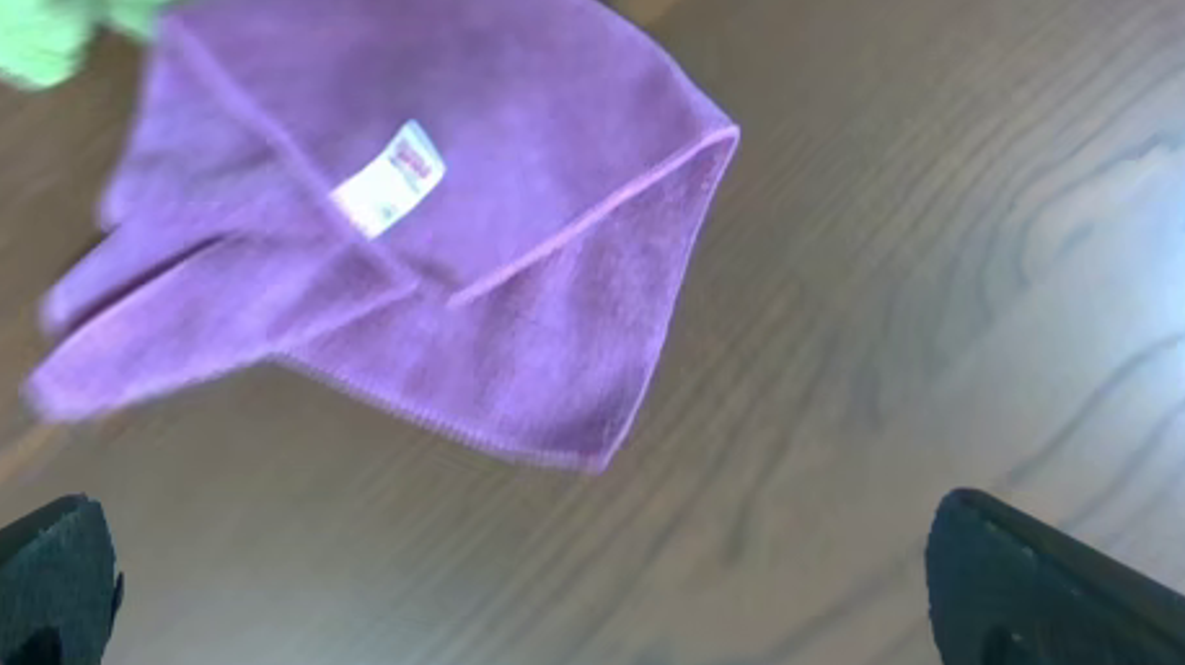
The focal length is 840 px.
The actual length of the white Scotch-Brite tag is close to 4 centimeters.
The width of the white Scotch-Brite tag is 2 centimeters.
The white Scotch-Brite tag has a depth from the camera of 28 centimeters.
